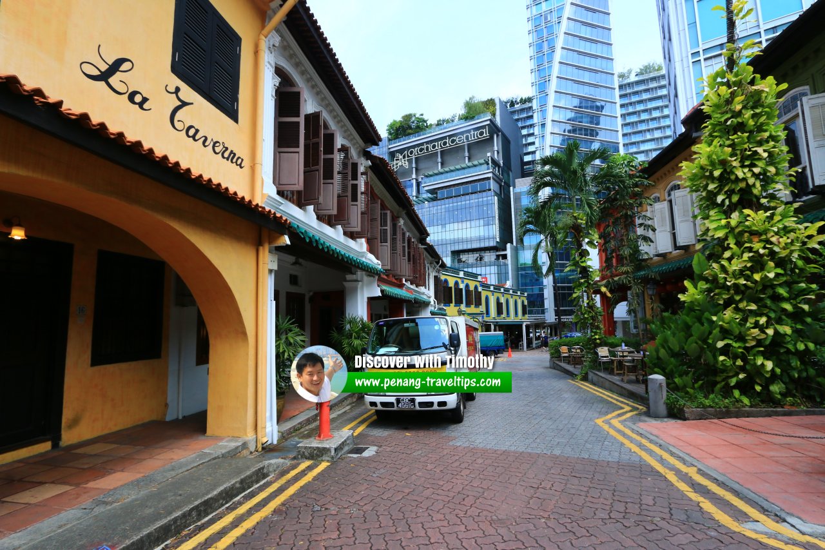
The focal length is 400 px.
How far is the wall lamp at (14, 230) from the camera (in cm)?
454.3
